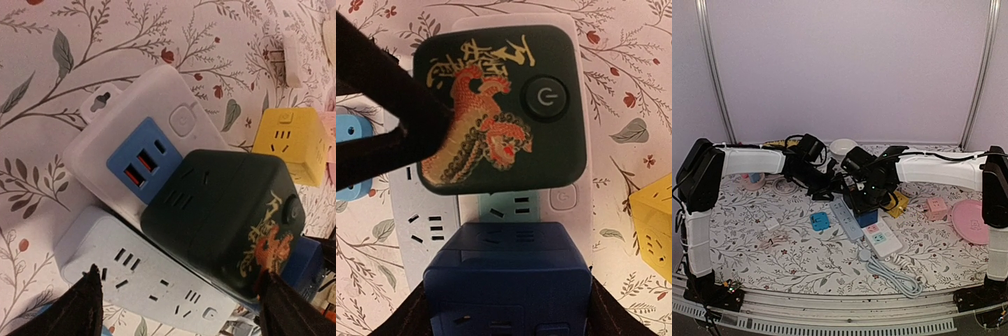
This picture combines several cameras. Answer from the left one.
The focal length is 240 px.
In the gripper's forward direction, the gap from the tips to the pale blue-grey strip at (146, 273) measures 3 centimeters.
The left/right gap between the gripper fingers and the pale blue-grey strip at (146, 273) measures 2 centimeters to the left.
